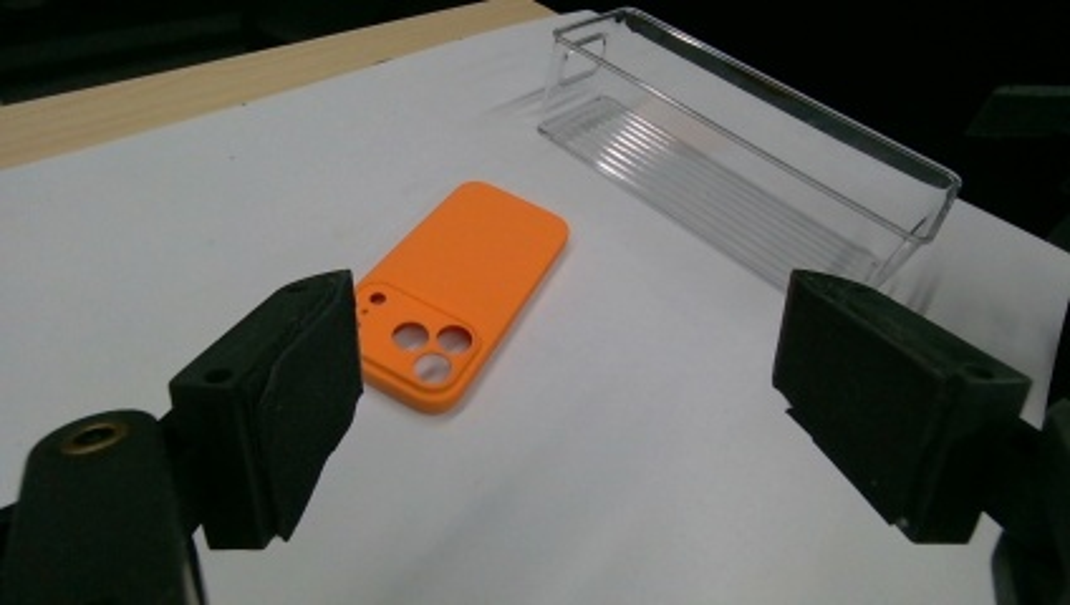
need width of the case seen at x=460, y=296
Measure in m.
Around 0.077 m across.
